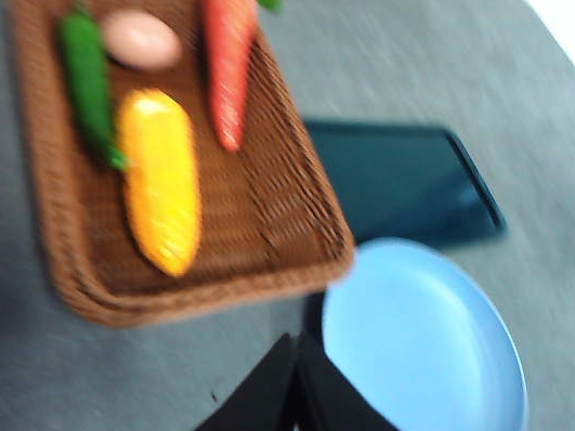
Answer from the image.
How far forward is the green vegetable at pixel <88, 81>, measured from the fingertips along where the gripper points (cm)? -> 26.3 cm
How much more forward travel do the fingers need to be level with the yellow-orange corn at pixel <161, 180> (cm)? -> 20.6 cm
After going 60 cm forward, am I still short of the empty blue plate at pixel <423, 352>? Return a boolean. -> false
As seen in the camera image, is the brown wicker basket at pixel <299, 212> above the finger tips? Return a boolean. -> true
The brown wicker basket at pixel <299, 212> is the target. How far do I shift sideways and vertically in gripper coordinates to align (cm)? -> right by 0.1 cm, then down by 5.1 cm
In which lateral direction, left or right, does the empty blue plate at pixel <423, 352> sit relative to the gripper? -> right
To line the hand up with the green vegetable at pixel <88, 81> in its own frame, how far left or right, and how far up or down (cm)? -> left by 15.0 cm, then up by 4.5 cm
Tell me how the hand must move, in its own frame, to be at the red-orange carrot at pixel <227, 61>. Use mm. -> left by 58 mm, then up by 57 mm, then forward by 332 mm
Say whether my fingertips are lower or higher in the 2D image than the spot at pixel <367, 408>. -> higher
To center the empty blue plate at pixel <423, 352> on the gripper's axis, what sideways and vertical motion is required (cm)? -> right by 10.8 cm, then down by 17.6 cm
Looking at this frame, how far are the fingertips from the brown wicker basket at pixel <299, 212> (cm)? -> 25.9 cm
